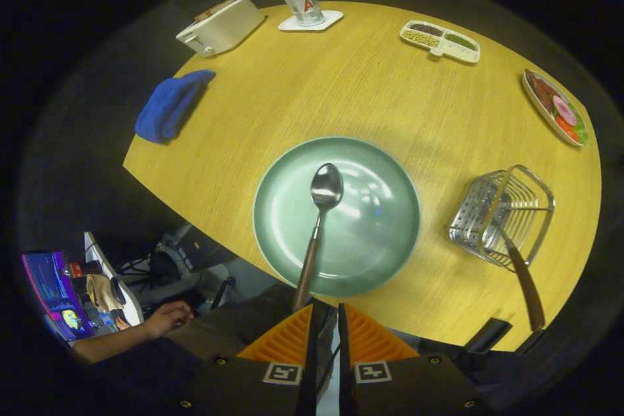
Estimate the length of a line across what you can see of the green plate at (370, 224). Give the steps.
Actual size ≈ 20.5 cm
Opposite edges: (253, 216), (420, 216)
Size in the image = 420 − 253 = 167 px
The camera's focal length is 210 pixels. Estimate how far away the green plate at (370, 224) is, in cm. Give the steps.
Distance from the camera = focal length × actual size / size in the image = 210 × 20.5 / 167 = 25.8 cm
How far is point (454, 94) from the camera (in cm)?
22.7
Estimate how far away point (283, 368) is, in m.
0.07
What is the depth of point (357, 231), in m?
0.27
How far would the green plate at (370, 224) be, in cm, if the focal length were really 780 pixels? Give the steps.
Distance from the camera = focal length × actual size / size in the image = 780 × 20.5 / 167 = 95.7 cm
